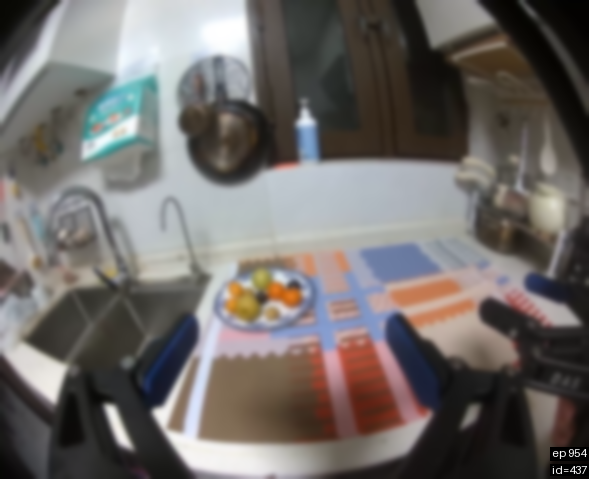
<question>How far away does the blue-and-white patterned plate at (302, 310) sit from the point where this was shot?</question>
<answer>Around 41.5 centimeters</answer>
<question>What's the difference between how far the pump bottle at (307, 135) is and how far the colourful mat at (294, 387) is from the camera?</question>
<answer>Around 25.8 centimeters</answer>
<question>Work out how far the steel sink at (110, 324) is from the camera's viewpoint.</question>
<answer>Around 43.5 centimeters</answer>
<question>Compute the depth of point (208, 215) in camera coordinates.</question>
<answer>Around 61.4 centimeters</answer>
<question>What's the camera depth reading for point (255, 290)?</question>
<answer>Around 50.6 centimeters</answer>
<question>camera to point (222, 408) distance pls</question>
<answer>Around 25.0 centimeters</answer>
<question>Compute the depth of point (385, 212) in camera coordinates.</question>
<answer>Around 63.7 centimeters</answer>
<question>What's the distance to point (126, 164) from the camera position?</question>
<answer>Around 46.7 centimeters</answer>
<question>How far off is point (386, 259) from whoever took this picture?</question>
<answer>Around 57.2 centimeters</answer>
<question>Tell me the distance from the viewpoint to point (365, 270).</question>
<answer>Around 53.7 centimeters</answer>
